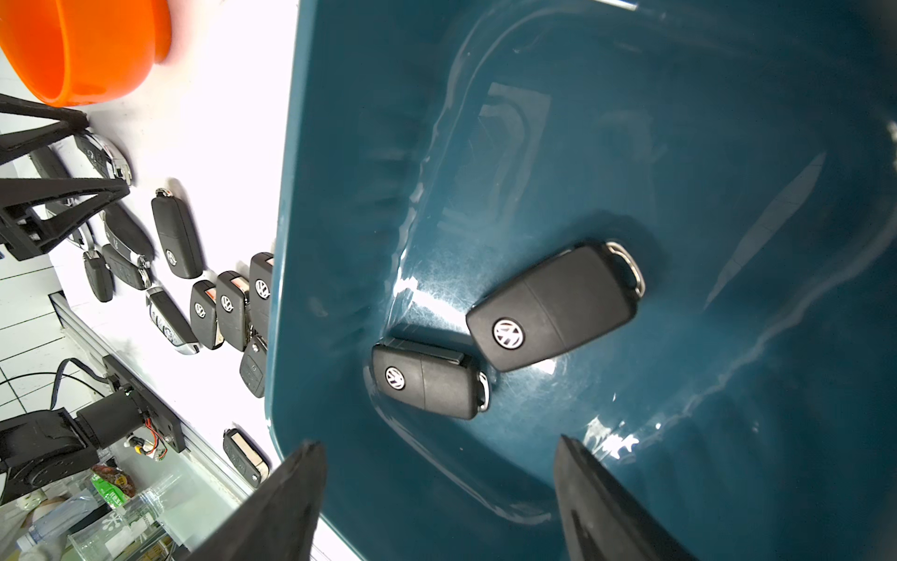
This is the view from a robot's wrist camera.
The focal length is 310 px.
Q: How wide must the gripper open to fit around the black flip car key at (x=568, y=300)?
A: The black flip car key at (x=568, y=300) is approximately 33 millimeters in width.
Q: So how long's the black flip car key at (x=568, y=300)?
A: A ruler laid along the black flip car key at (x=568, y=300) would read about 69 millimeters.
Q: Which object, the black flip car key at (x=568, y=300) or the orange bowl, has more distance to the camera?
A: Measured from the camera, the farther of the black flip car key at (x=568, y=300) and the orange bowl is the orange bowl.
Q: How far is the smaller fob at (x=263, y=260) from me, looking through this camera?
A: The estimated depth of the smaller fob at (x=263, y=260) from the camera is 211 millimeters.
